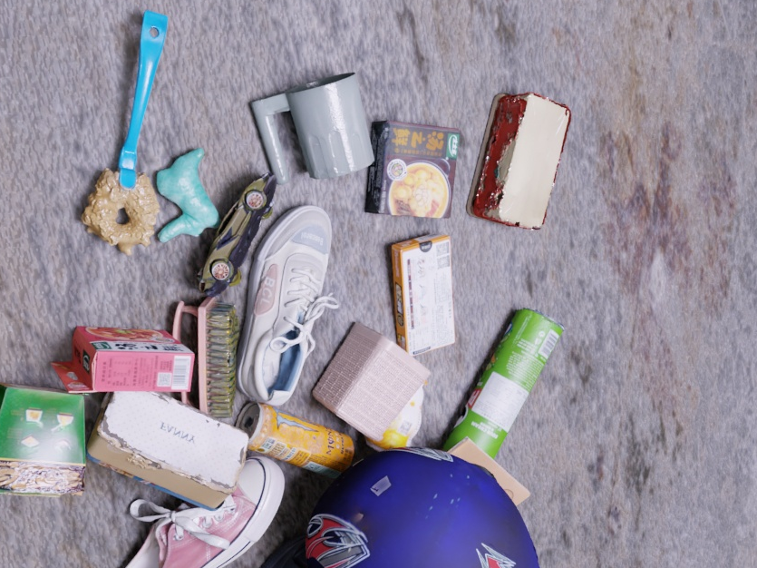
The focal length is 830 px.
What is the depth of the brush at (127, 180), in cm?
87.5
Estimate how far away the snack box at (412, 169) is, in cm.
104.0
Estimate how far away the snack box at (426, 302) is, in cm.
107.4
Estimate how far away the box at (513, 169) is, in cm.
108.4
